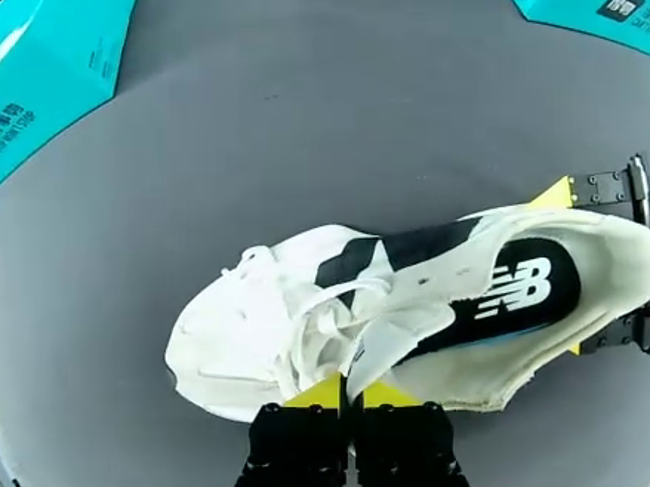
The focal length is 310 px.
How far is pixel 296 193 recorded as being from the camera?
21.7 cm

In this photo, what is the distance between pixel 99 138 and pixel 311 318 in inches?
11.00

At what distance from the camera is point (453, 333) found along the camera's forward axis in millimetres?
167

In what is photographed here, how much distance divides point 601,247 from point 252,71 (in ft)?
0.911

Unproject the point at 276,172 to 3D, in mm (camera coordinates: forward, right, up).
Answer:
(219, -35, 51)

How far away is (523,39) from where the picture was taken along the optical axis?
209mm

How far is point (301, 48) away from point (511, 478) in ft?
1.398

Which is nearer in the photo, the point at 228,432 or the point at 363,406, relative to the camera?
the point at 363,406

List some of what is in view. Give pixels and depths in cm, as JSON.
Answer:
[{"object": "shoe", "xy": [400, 320], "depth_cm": 11.2}]

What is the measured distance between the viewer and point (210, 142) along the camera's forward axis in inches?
8.85

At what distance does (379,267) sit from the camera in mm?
139

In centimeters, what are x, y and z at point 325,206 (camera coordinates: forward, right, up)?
(21.5, 0.0, 2.5)

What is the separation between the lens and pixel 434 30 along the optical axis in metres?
0.216

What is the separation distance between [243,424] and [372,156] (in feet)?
0.743

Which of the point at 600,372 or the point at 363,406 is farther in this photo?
the point at 600,372

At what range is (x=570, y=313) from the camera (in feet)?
0.463

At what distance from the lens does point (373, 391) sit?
0.097m

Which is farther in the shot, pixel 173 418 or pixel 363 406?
pixel 173 418
